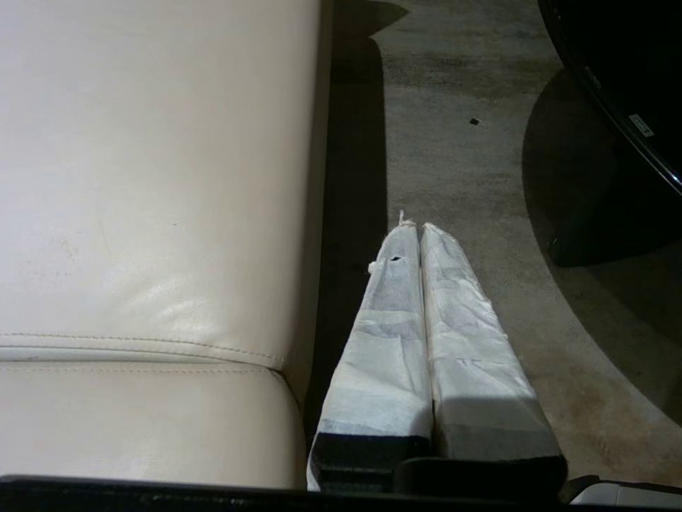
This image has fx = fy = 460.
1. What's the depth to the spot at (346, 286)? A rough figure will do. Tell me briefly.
About 77 cm from the camera.
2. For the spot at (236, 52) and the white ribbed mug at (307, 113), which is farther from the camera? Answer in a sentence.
I'd need a view that shows the white ribbed mug, and this one doesn't.
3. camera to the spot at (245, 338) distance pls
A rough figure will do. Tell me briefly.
About 29 cm from the camera.
